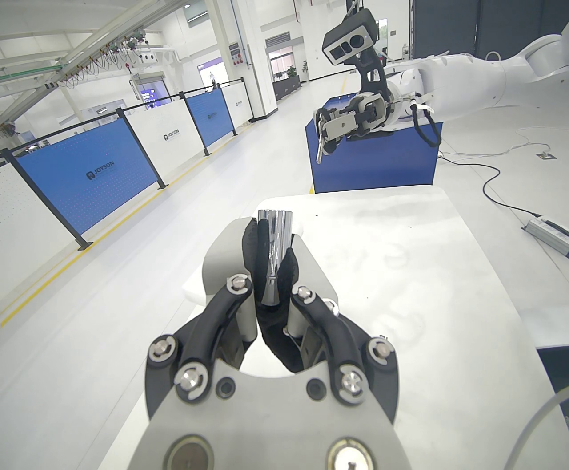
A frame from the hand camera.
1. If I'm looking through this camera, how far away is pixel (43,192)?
roughly 2.07 meters
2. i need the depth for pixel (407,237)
roughly 0.50 meters
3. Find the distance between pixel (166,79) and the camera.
roughly 5.79 meters
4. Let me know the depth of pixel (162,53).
roughly 5.58 meters
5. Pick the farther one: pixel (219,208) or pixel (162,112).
pixel (162,112)
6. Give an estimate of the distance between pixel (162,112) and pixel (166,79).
roughly 3.63 meters
